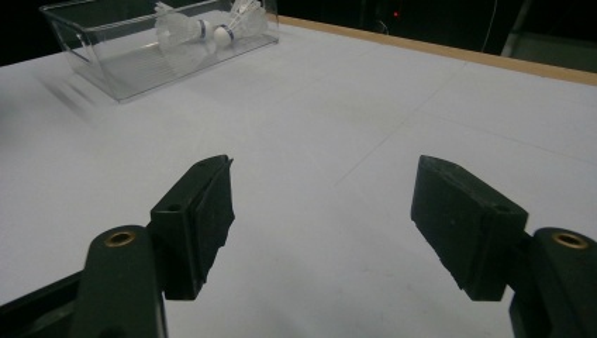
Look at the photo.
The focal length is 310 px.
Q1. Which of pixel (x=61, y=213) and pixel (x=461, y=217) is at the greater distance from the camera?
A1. Pixel (x=61, y=213)

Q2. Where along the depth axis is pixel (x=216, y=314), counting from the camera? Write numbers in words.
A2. One hundred fifty millimetres

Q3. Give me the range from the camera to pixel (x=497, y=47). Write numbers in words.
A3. One thousand four hundred twenty millimetres

